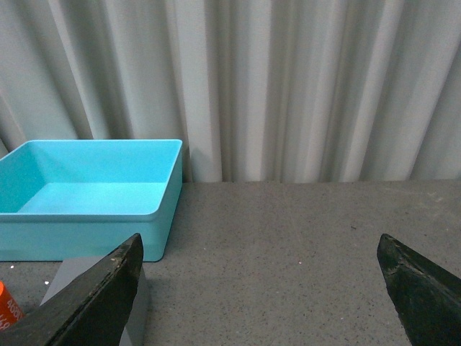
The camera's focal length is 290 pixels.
How far is the orange cylinder from the tool's pointing line, up or down, in the wrist camera image?
[A] 222mm down
[B] 222mm up
A
Tell me the sideways distance I'd have to cover to line up with the orange cylinder.
[A] 253mm to the left
[B] 253mm to the right
A
how far till the fingertips are even with the orange cylinder
[A] 183mm
[B] 121mm
B
